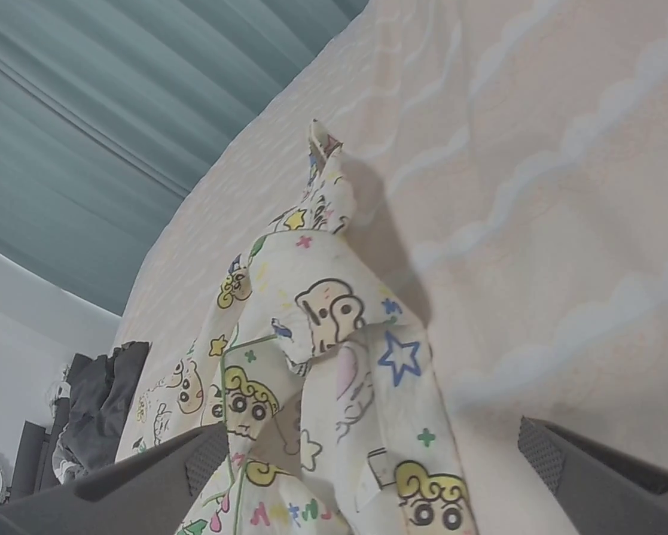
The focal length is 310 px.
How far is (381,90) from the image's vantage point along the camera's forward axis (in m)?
0.32

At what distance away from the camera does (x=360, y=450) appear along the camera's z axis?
13.4 centimetres

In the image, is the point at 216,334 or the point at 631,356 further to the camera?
the point at 216,334

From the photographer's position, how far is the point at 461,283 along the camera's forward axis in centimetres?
14.8

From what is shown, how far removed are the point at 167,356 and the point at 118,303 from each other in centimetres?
247.6

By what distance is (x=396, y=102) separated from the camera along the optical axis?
0.28m

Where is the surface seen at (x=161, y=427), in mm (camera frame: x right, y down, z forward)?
(-209, 188, 323)

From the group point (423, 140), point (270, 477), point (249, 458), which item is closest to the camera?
point (270, 477)

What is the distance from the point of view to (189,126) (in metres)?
1.41

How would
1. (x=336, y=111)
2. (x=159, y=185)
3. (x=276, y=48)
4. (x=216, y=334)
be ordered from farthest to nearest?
1. (x=159, y=185)
2. (x=276, y=48)
3. (x=336, y=111)
4. (x=216, y=334)

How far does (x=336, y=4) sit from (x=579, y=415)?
152.1 centimetres

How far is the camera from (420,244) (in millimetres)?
181

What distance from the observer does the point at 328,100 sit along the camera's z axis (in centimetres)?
50.0

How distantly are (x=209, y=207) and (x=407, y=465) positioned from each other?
81.1cm

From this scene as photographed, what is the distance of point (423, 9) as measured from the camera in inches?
10.32

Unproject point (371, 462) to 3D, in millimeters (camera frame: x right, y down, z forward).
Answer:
(16, 90, 128)

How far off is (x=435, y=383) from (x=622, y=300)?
88mm

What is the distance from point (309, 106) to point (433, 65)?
0.39 meters

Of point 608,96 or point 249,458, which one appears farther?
point 249,458

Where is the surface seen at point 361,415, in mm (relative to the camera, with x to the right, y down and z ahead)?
(12, 71, 141)

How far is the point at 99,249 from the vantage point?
193.3cm

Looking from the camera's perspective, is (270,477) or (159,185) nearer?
(270,477)

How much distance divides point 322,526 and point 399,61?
0.41 meters
